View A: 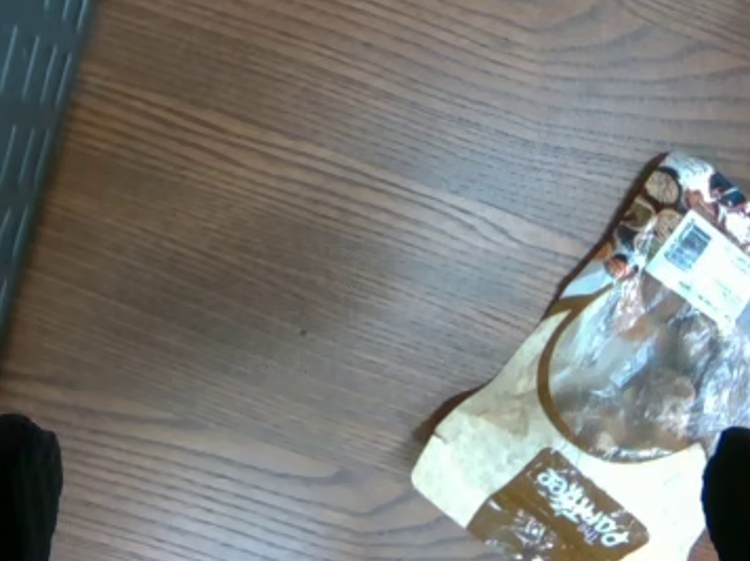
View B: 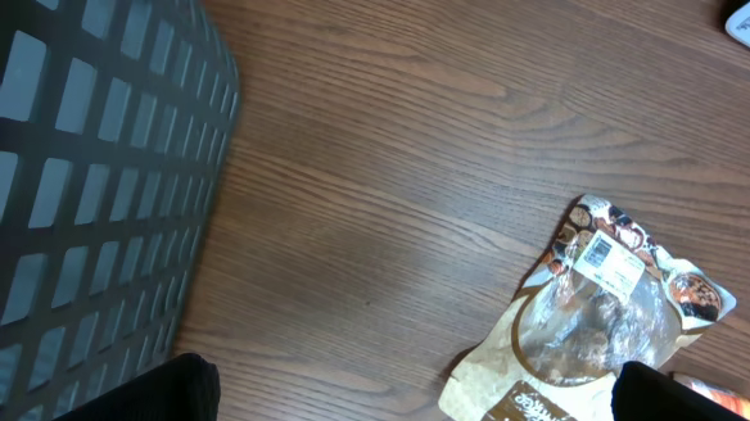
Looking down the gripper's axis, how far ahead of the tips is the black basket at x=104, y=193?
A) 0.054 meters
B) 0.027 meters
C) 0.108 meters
C

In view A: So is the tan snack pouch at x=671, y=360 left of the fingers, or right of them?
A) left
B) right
B

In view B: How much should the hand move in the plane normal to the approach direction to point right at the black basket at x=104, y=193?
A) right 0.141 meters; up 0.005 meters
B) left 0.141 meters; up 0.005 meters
B

